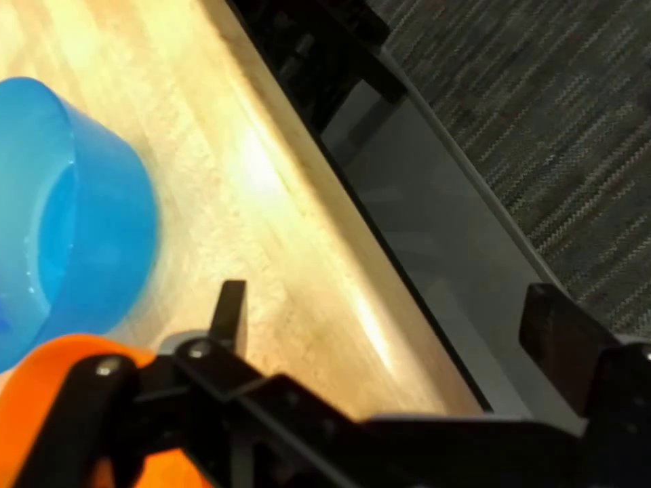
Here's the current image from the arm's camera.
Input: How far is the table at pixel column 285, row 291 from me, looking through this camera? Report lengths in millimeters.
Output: About 170 millimeters from the camera.
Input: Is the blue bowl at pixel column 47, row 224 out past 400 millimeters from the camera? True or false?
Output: false
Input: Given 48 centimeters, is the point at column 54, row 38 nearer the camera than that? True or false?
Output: true
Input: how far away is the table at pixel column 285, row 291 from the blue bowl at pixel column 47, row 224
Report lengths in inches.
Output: They're about 5.7 inches apart.
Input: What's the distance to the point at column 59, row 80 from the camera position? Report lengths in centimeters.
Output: 25.4 centimeters, roughly.
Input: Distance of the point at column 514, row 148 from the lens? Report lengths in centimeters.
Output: Its depth is about 109.5 centimeters.
